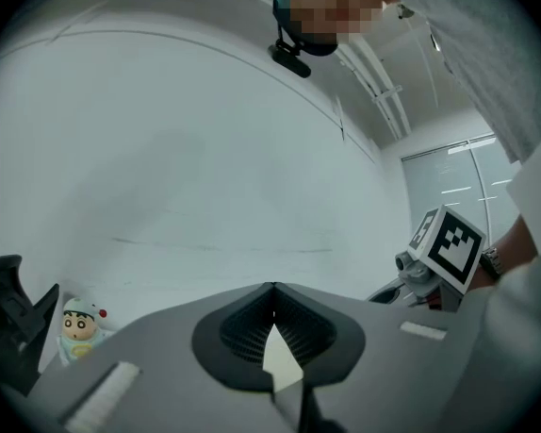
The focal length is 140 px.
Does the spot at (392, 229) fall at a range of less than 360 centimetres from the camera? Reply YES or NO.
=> YES
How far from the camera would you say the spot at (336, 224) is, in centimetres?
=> 88.3 centimetres
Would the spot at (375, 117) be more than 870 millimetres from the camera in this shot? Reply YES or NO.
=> YES
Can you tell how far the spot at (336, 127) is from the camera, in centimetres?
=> 109.0 centimetres
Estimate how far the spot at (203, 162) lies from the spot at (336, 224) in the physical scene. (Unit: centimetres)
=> 83.3 centimetres
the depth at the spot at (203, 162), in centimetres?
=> 48.0 centimetres
